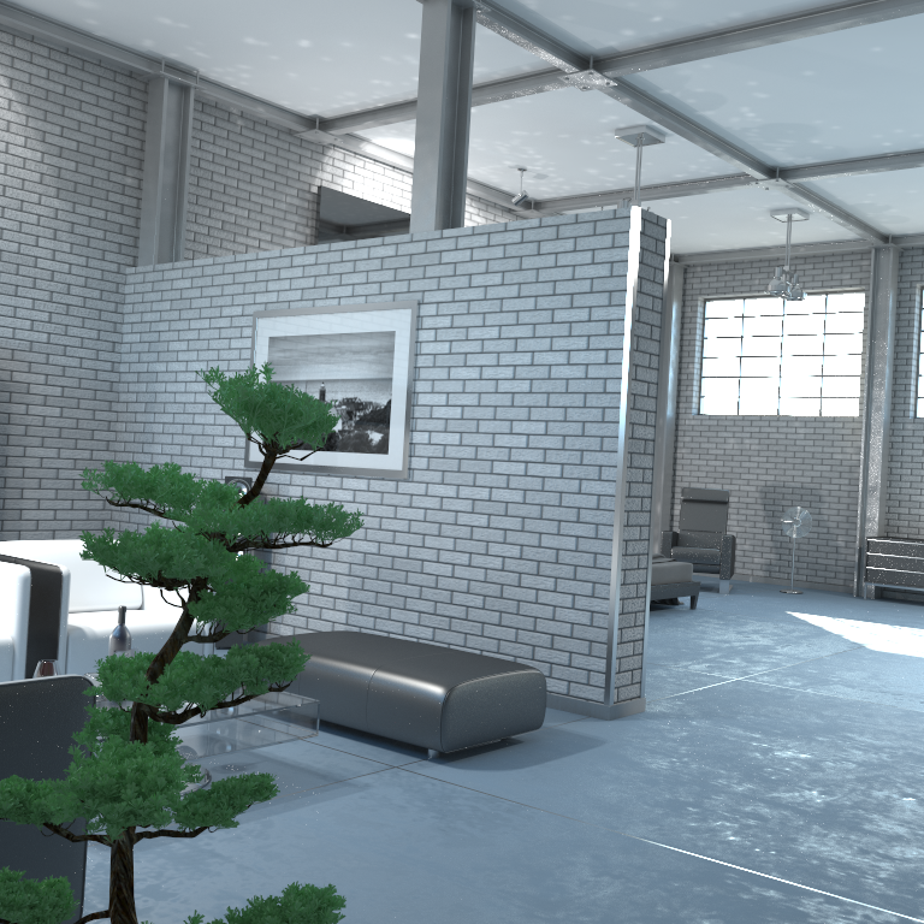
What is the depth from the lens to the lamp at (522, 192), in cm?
1002.0
